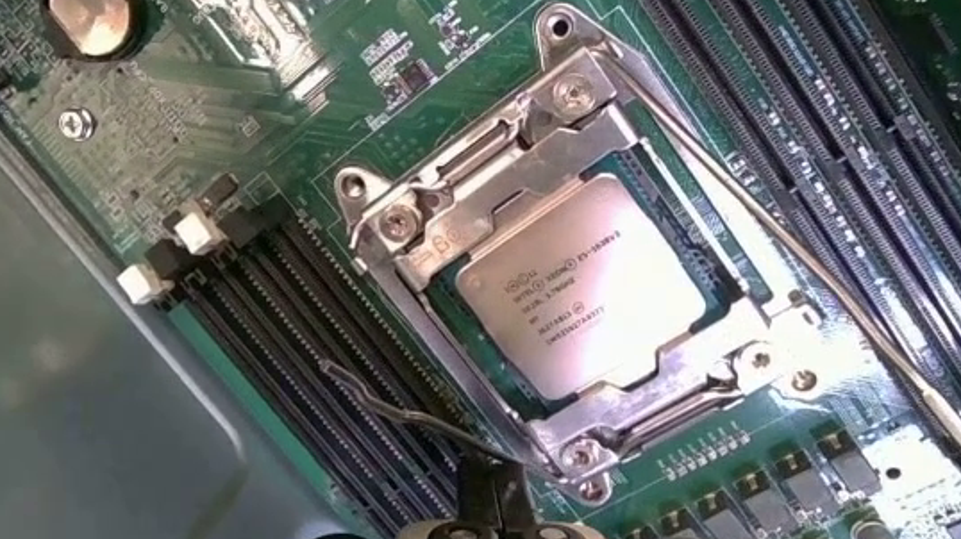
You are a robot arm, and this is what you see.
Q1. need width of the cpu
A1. It measures about 4.3 cm.

